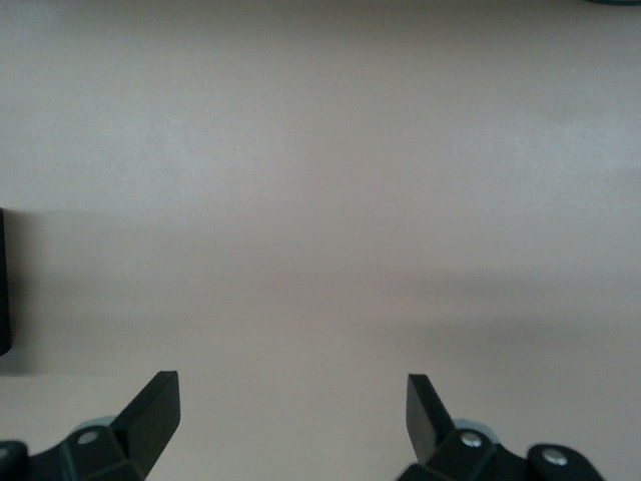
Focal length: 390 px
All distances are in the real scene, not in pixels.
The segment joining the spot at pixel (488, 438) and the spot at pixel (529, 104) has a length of 561 millimetres.
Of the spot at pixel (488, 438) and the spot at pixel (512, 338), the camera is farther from the spot at pixel (512, 338).
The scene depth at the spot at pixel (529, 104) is 543 millimetres.
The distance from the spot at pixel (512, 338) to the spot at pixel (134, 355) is 569 millimetres.
